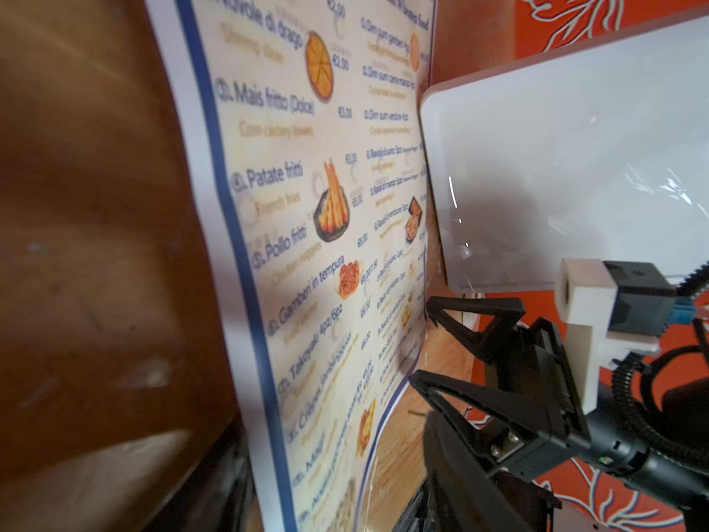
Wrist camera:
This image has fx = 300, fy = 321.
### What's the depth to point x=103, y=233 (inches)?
2.3 in

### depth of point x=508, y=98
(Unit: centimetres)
18.1 cm

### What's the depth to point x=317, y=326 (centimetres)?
12.0 cm

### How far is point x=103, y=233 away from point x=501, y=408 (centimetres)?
22.9 cm

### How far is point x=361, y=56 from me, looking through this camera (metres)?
0.121 m

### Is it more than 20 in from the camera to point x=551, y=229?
no

